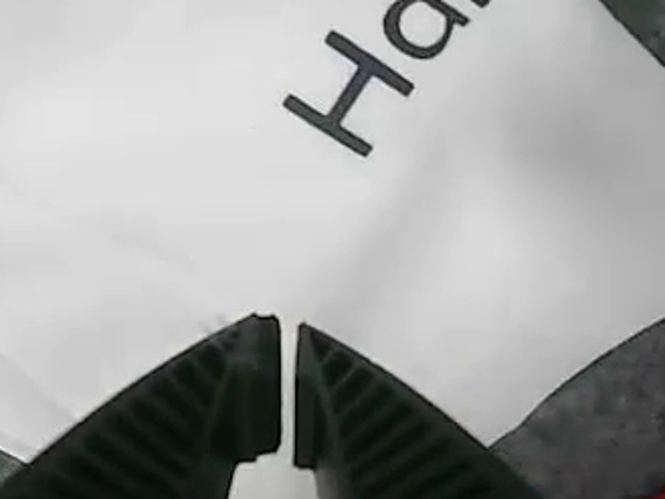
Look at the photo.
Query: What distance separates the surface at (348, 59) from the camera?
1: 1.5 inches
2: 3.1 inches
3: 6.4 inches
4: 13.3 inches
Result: 3
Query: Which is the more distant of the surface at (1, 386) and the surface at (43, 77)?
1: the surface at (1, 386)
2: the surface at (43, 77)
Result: 1
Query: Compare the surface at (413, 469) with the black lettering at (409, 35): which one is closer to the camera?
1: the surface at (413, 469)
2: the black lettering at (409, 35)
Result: 1
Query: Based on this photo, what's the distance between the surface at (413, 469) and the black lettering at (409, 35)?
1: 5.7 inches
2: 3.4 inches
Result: 2
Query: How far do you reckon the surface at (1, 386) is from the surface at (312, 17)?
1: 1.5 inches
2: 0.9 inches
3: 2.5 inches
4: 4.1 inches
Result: 4
